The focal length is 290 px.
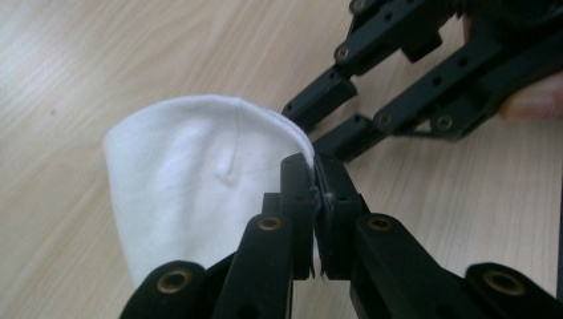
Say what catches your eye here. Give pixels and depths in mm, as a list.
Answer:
- small white cloth sock (193, 178): 123 mm

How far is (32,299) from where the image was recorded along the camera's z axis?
12.8 cm

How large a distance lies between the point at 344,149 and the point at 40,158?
16.1cm

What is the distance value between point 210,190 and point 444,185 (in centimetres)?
12.8

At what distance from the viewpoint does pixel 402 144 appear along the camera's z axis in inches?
6.75

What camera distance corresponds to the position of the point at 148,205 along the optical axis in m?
0.12

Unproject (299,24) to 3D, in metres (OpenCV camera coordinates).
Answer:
(0.013, -0.097, 0.206)

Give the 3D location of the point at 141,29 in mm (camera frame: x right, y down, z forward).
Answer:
(-96, -89, 196)

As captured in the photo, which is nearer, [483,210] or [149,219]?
[149,219]

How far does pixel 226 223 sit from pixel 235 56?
0.12 metres

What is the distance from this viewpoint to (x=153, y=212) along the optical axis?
4.46 inches

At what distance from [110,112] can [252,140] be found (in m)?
0.10

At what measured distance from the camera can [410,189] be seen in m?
0.16

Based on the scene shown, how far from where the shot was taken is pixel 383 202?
155 mm

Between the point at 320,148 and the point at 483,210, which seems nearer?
the point at 320,148

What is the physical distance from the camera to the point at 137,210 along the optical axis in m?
0.11

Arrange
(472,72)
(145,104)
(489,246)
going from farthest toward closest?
(145,104) → (489,246) → (472,72)

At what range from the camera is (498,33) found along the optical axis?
98mm
